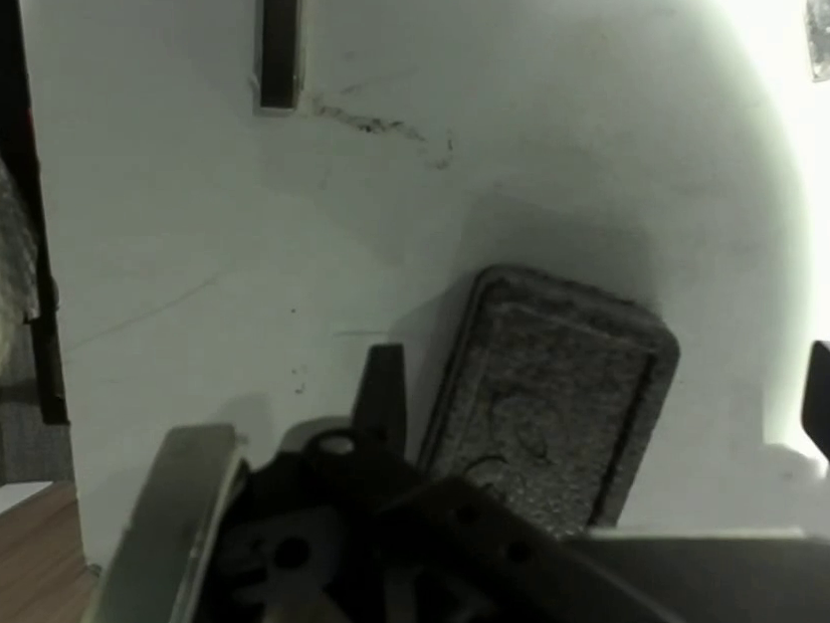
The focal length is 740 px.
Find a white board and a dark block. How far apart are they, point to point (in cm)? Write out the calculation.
White board: pixel (157, 211), depth ≈ 21.3 cm
Dark block: pixel (550, 393), depth ≈ 19.3 cm
Offset in the image plane ≈ 12.2 cm
Depth offset = 21.3 - 19.3 = 2.0 cm
Straight-line distance = √(offset in the image plane² + depth offset²) = √(12.2² + 2.0²) = 12.4 cm
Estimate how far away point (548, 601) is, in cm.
7.5
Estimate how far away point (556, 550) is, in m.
0.09
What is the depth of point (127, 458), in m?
0.22
